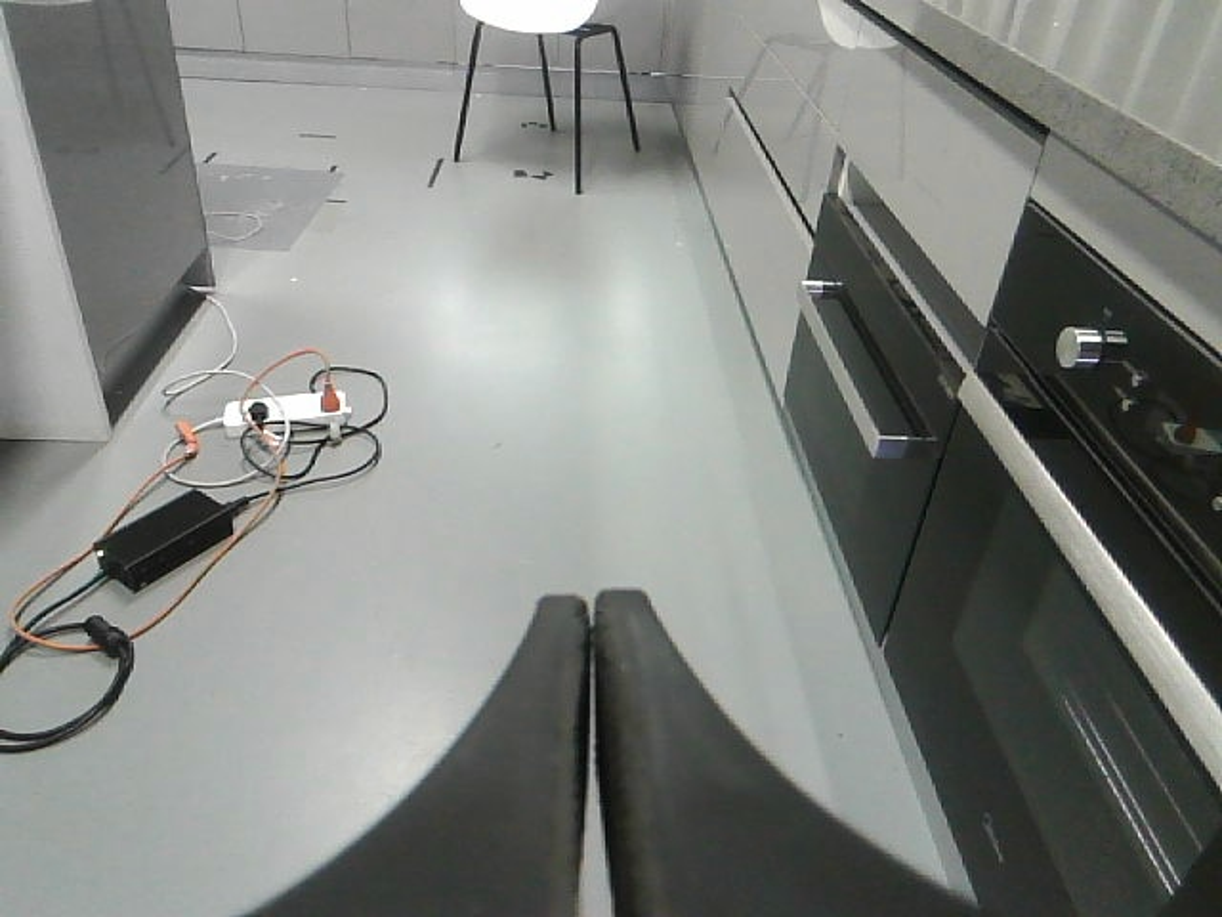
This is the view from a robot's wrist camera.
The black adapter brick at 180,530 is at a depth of 141.3 cm.
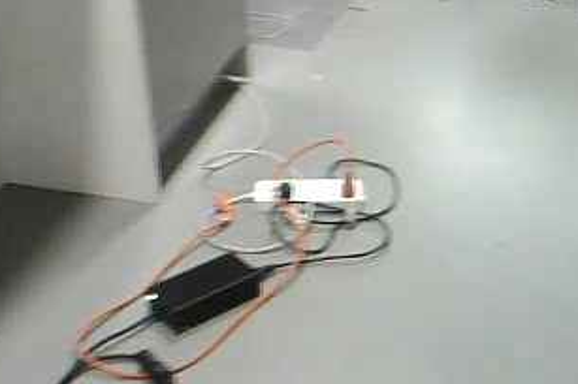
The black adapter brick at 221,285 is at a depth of 155.8 cm.
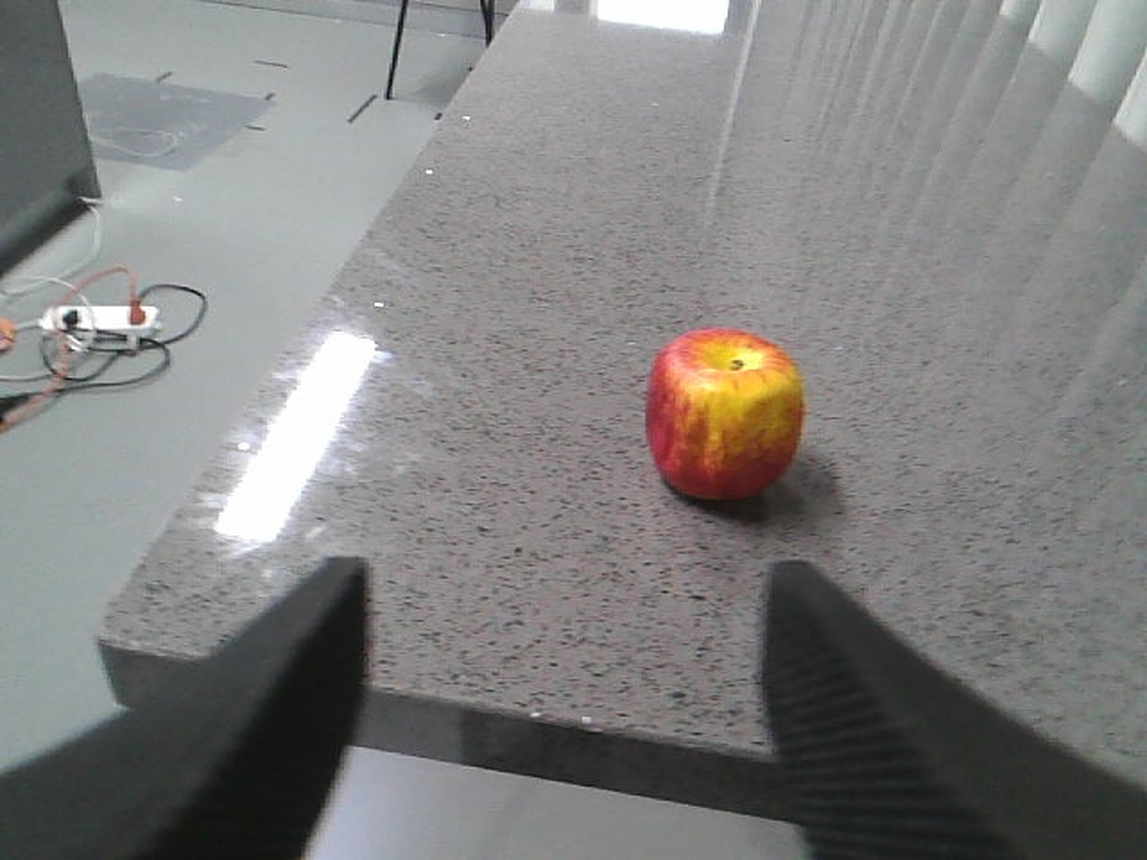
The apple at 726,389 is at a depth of 37.0 cm.
